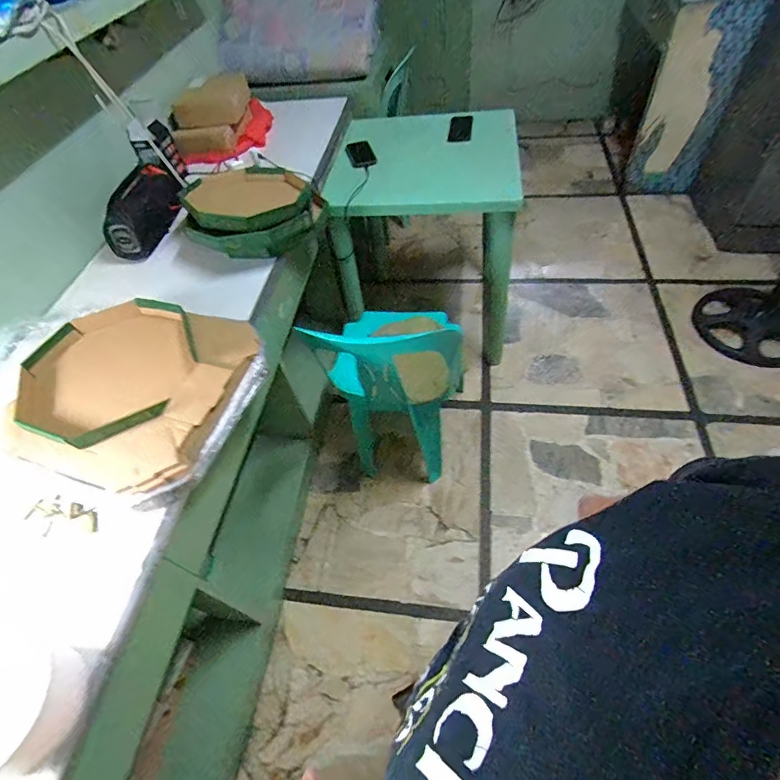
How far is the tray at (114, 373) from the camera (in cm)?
84.4
